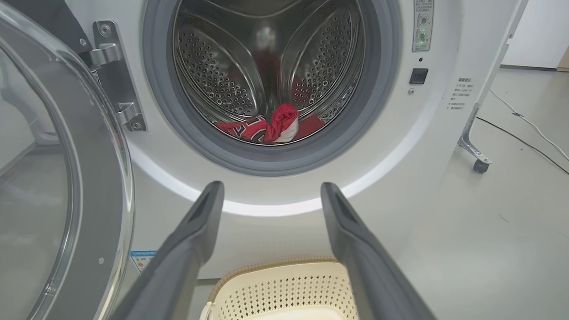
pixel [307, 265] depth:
43.8 cm
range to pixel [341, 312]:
47.0 cm
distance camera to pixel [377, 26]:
27.8 cm
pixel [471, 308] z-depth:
52.2 cm
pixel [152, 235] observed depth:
42.0 cm
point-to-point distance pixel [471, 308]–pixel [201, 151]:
63.3 cm
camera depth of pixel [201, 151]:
35.3 cm
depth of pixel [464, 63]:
29.5 cm
